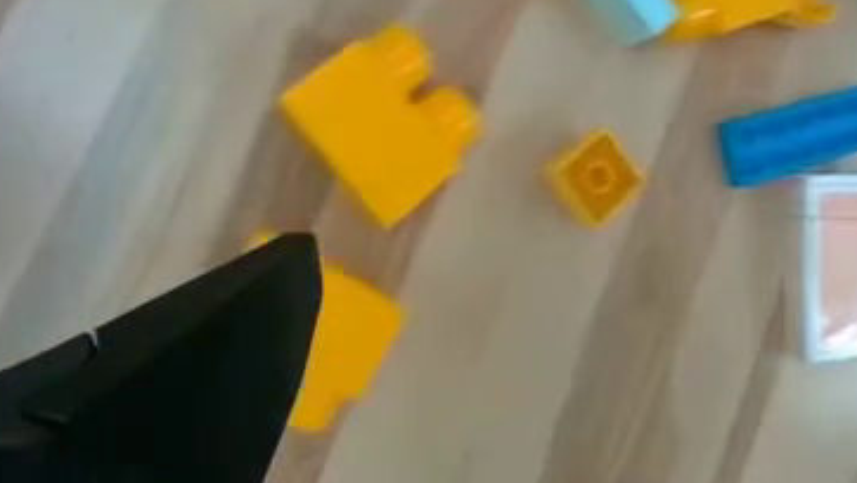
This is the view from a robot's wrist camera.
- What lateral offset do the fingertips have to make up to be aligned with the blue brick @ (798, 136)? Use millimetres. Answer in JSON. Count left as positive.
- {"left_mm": -119}
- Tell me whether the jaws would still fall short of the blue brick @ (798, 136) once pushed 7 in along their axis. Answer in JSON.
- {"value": true}
